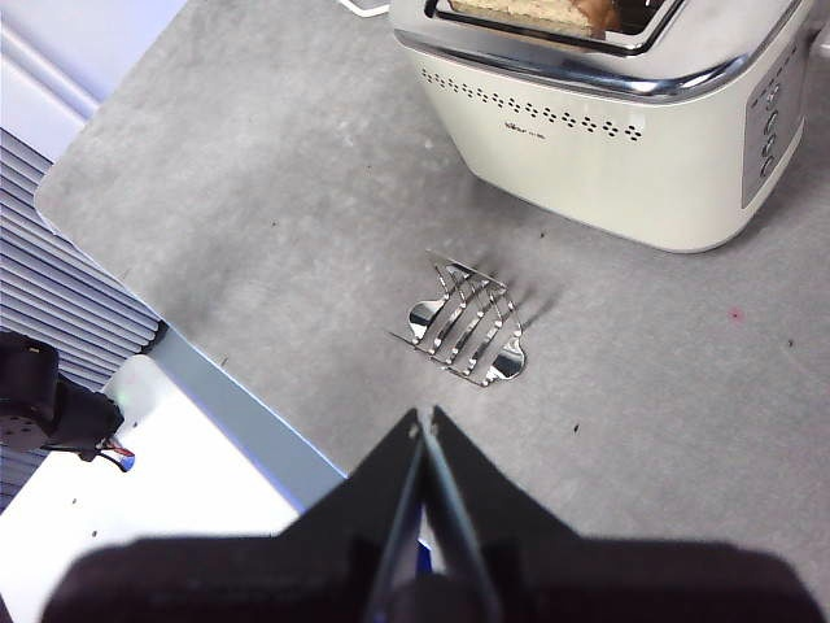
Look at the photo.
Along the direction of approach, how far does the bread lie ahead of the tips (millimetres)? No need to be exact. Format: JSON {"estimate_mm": 248}
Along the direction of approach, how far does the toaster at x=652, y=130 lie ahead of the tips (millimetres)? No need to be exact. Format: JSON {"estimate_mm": 222}
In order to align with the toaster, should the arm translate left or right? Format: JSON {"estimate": "right"}
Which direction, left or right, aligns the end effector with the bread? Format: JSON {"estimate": "right"}
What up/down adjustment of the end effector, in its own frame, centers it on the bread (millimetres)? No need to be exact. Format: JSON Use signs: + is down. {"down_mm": -100}
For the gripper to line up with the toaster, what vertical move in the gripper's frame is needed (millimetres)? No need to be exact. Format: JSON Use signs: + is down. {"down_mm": -48}
